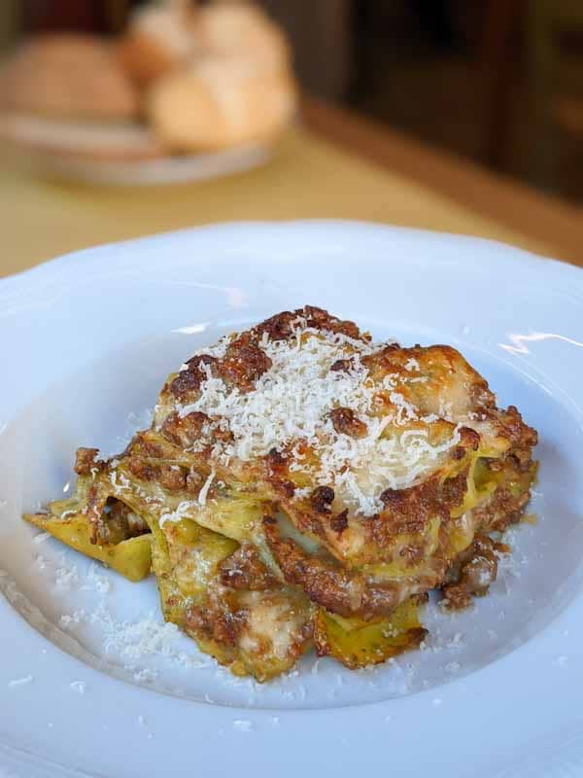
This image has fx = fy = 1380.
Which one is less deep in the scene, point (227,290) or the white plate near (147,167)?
Point (227,290)
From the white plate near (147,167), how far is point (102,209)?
About 0.042 metres
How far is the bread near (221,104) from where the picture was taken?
About 0.920 metres
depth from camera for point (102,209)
About 0.898 metres
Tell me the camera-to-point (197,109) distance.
About 0.910 metres
